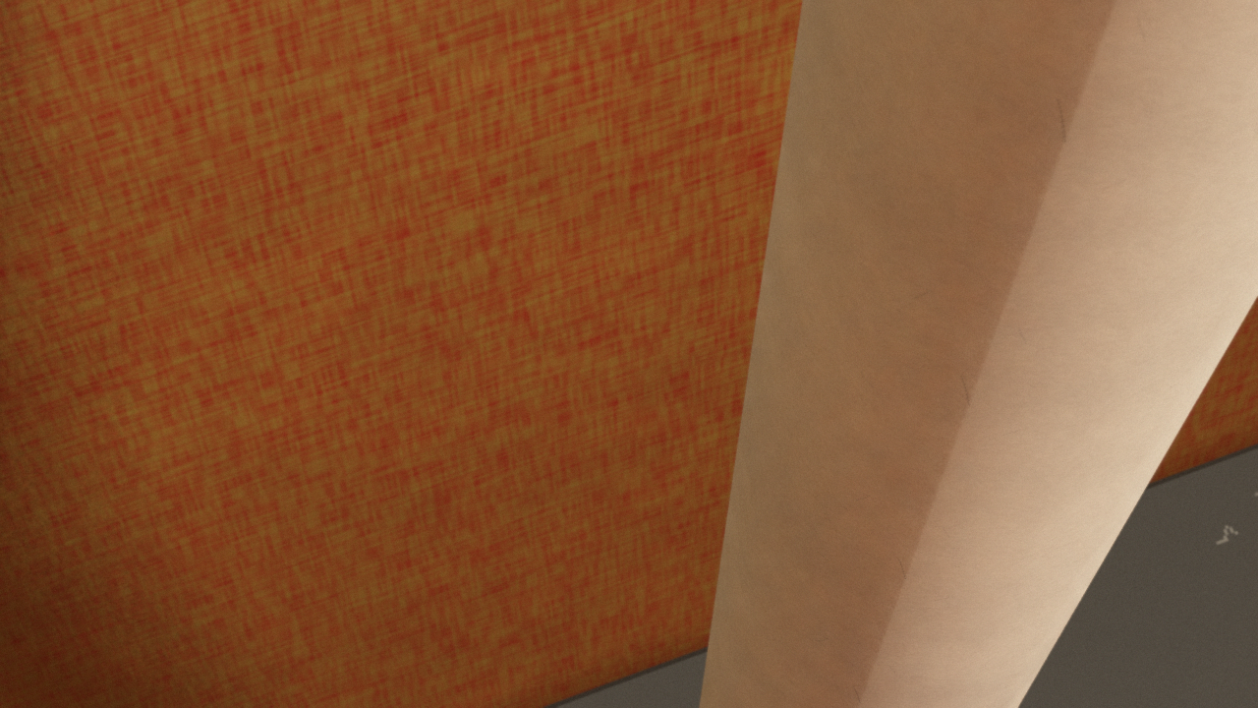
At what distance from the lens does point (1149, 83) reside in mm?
224

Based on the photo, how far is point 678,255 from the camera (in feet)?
3.199

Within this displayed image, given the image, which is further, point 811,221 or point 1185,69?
point 811,221

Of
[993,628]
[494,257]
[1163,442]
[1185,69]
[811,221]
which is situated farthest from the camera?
[494,257]

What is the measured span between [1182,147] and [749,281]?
772 millimetres

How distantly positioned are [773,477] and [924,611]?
0.023 metres

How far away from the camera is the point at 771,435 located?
0.348m

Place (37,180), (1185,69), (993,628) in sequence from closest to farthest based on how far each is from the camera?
(1185,69) < (993,628) < (37,180)

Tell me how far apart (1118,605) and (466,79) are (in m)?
0.208

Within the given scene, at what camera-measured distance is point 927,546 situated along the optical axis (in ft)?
1.118

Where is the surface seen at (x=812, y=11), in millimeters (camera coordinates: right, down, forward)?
(14, -26, 263)

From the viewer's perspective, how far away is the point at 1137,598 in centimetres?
85.0

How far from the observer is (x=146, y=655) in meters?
1.079

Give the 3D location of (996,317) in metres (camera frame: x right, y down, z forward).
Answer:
(0.029, -0.003, 0.272)

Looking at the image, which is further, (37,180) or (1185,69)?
(37,180)

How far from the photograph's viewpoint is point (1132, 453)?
1.047 ft

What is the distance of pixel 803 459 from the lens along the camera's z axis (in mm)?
343

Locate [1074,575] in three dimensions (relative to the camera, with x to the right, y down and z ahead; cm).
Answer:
(4.8, 2.4, 36.6)

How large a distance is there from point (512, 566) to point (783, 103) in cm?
26.0

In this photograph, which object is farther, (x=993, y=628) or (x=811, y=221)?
(x=993, y=628)

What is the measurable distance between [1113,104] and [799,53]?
52 millimetres

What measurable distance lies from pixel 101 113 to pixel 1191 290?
560mm

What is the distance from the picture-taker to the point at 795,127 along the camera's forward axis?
0.286 metres
